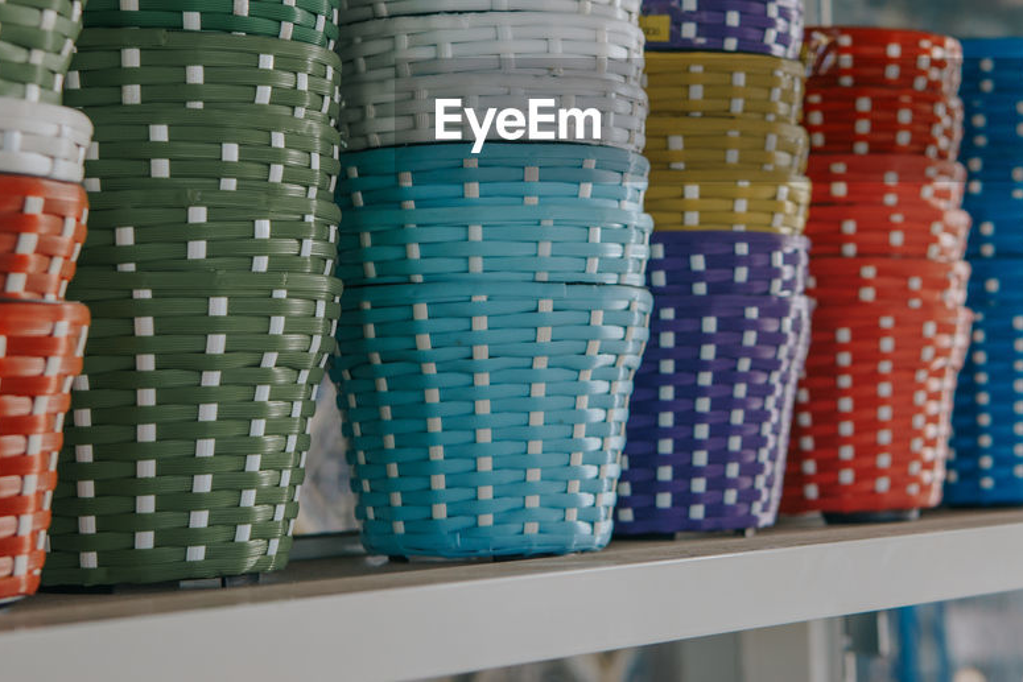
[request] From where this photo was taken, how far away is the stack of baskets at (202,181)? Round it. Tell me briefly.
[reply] Its depth is about 1.3 metres.
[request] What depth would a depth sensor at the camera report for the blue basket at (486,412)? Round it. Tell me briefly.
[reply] The blue basket at (486,412) sits about 1.4 metres away.
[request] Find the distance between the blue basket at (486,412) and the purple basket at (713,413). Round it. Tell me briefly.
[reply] Looks like 0.2 metres.
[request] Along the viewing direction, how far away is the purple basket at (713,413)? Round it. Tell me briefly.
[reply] The camera is 1.5 metres from the purple basket at (713,413).
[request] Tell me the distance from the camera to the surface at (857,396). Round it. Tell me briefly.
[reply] Looks like 1.6 metres.
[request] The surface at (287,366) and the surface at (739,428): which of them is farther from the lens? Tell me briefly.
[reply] My answer is the surface at (739,428).
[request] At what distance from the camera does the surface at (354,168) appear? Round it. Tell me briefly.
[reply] Looks like 1.4 metres.
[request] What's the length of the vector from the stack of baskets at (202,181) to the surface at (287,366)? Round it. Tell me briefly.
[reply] approx 0.1 metres
